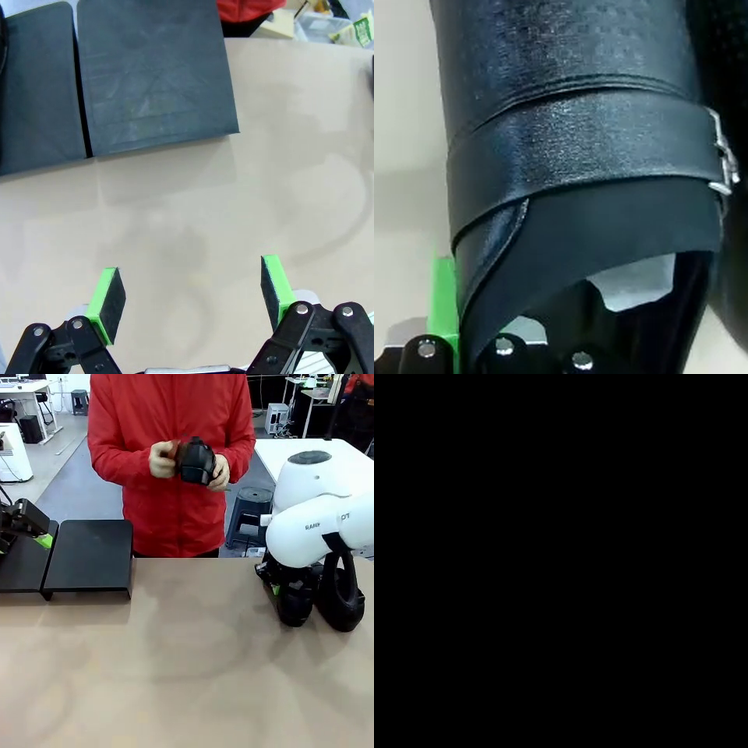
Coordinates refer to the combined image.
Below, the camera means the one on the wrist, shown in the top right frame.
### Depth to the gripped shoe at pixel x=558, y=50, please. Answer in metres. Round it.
0.11 metres

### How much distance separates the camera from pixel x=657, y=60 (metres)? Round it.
0.12 metres

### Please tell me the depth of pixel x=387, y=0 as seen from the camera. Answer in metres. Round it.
0.18 metres

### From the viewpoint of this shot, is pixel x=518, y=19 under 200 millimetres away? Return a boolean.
true

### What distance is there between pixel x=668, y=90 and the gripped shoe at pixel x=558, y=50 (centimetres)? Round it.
3 centimetres

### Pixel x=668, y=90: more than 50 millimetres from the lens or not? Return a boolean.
true

